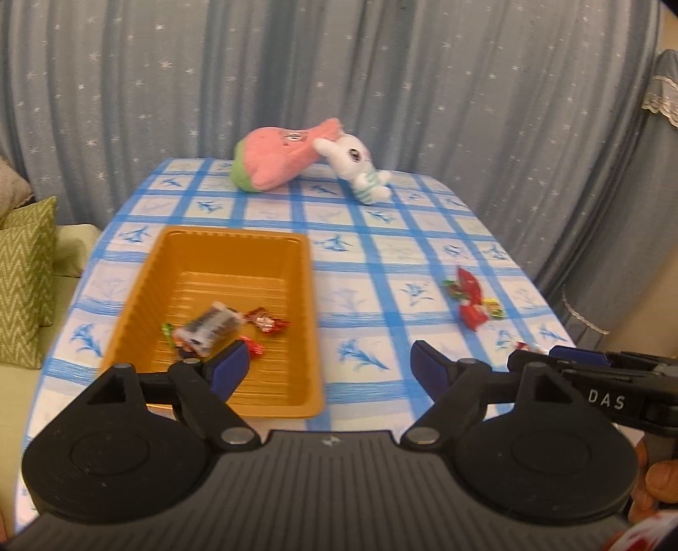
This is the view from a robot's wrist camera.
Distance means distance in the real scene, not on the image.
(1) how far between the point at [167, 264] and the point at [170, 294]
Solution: About 42 millimetres
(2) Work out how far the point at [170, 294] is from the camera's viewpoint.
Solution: About 389 millimetres
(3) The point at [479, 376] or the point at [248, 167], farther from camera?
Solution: The point at [248, 167]
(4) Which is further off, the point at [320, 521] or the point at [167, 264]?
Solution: The point at [167, 264]
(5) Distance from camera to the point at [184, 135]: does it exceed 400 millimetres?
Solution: Yes
